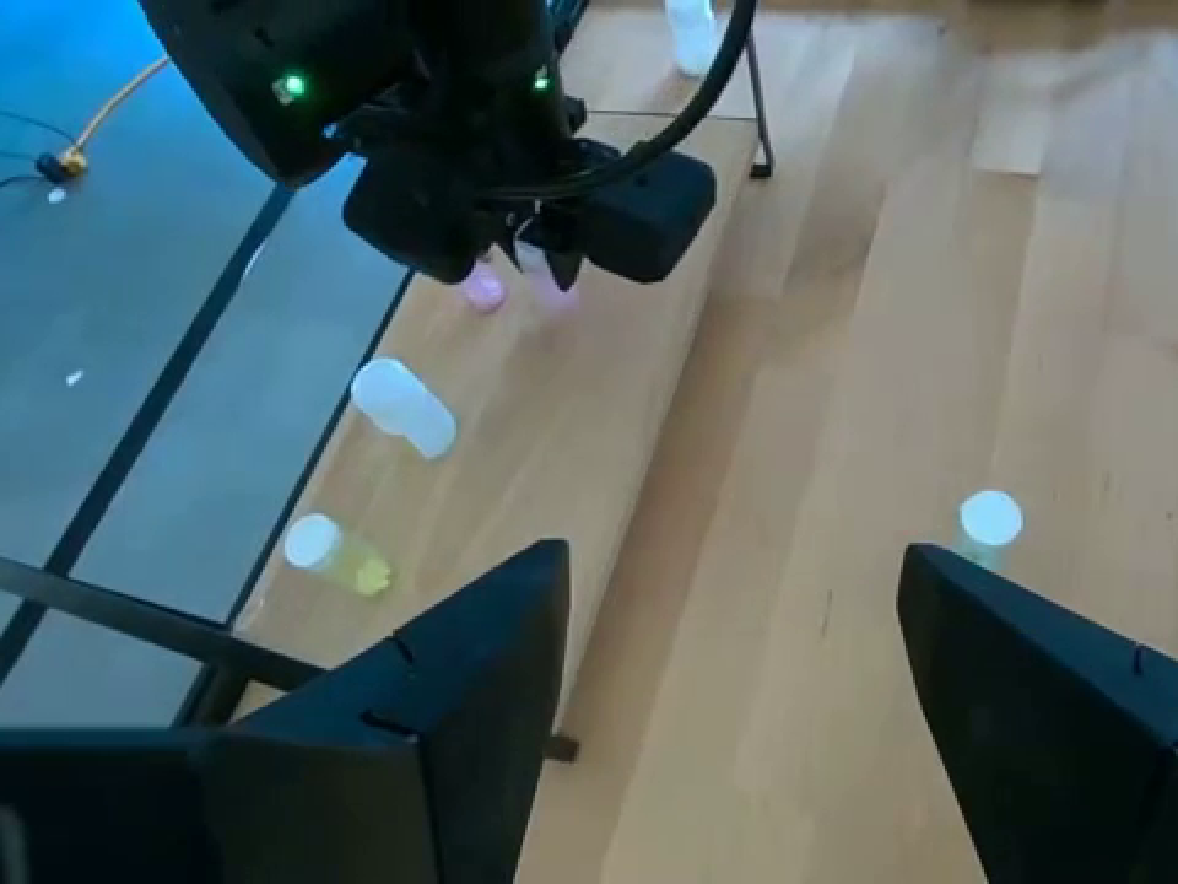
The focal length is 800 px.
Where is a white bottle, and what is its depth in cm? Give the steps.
Location: (393, 396)
Edges: (382, 432), (426, 388)
Apparent size = √((426 - 382)² + (432 - 388)²) = 62 px
True size ≈ 3.2 cm
Depth = focal length · true size / apparent size = 800 · 3.2 / 62 = 41.3 cm
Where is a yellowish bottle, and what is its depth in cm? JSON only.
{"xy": [327, 551], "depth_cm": 37.5}
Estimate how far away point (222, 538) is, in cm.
157.0
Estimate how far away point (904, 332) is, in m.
0.478
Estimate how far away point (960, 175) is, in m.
0.520
